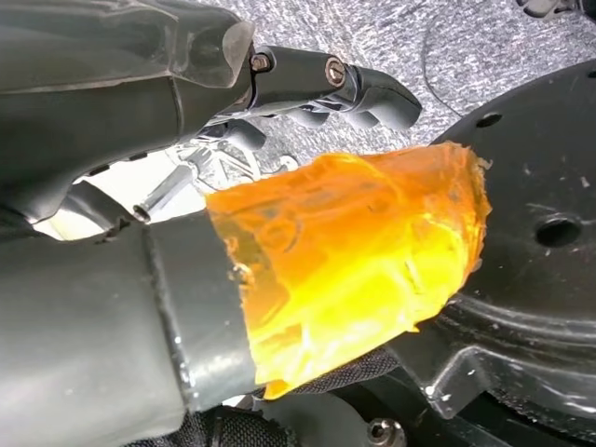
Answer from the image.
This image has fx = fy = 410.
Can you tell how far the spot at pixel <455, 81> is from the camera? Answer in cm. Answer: 66.2 cm
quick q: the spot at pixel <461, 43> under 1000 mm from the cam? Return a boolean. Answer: true
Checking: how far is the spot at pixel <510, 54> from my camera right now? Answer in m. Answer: 0.598 m
